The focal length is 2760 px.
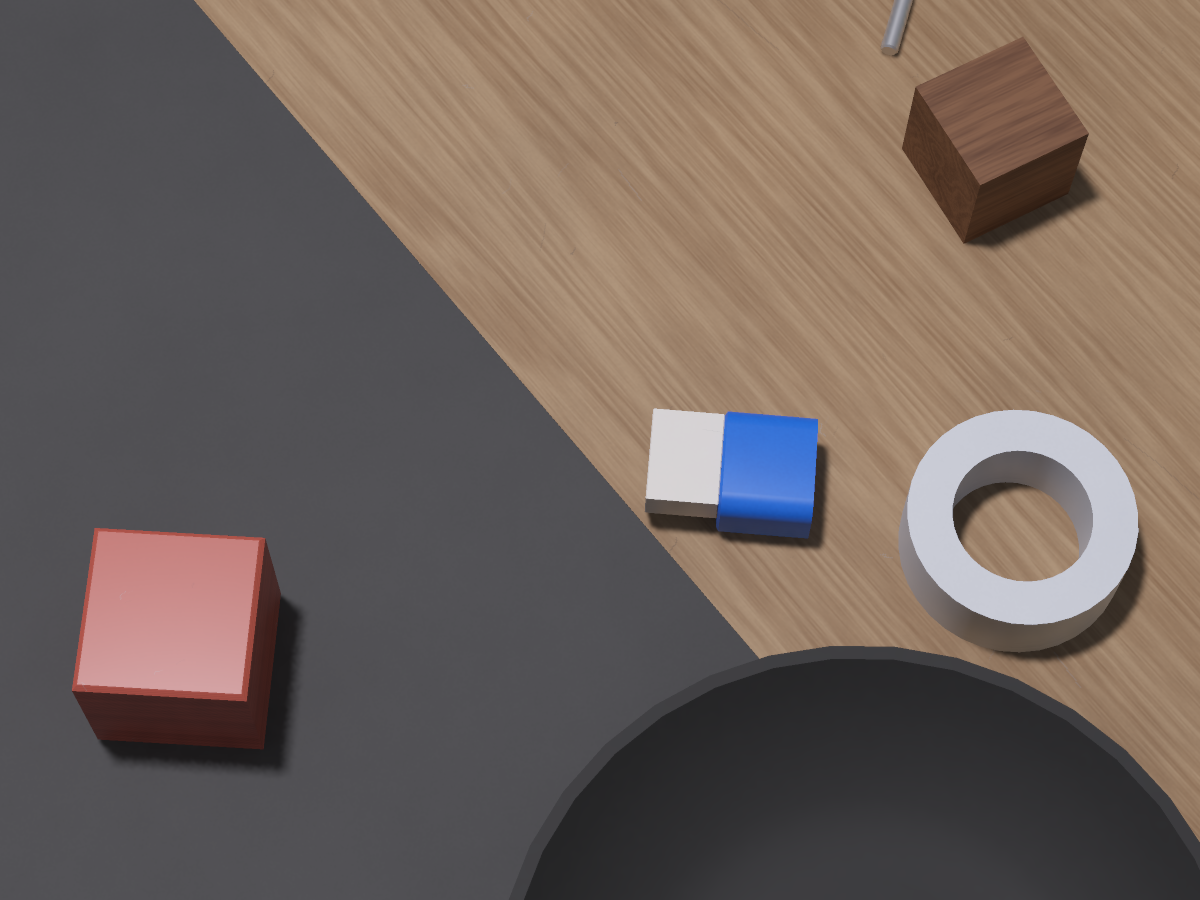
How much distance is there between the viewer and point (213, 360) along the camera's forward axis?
26.08 inches

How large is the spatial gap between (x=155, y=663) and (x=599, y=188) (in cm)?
17.0

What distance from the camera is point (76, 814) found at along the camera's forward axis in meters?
0.62

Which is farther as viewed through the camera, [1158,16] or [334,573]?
[1158,16]

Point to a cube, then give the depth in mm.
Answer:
[993,139], 653 mm

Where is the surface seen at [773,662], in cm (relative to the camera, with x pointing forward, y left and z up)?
(60.2, -3.8, -4.6)

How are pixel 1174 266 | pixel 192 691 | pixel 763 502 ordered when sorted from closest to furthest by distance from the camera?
pixel 192 691, pixel 763 502, pixel 1174 266

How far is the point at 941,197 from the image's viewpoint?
676 millimetres

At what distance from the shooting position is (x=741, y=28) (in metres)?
0.70

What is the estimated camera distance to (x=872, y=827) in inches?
24.16

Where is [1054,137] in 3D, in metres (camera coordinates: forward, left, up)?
(0.654, -0.107, 0.074)

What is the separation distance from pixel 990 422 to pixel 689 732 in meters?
0.10

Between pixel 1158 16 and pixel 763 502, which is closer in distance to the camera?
pixel 763 502

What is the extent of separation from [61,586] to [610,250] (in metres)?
0.15

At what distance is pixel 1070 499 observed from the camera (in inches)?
25.28

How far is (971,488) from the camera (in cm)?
64.8

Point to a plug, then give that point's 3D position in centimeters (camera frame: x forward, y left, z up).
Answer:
(734, 470), at (63.3, -3.1, -0.5)

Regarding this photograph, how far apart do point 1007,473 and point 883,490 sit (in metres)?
0.03

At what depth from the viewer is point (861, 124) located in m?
0.69
